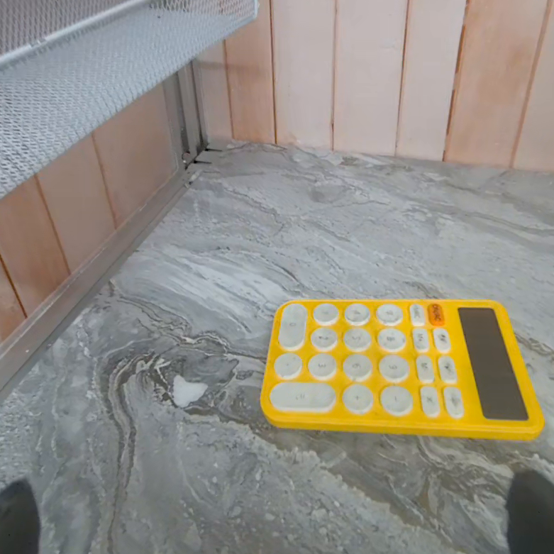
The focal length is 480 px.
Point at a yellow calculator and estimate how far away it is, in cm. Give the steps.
Position in the image: (374, 366)
Edge pixels: (267, 360), (526, 371)
Size in pixels = √((526 − 267)² + (371 − 360)²) = 259 px
Physical size ≈ 13.7 cm
Depth = focal length × physical size / size in pixels = 480 × 13.7 / 259 = 25.4 cm
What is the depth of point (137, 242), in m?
0.40
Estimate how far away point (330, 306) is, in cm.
29.8
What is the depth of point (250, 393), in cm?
26.7
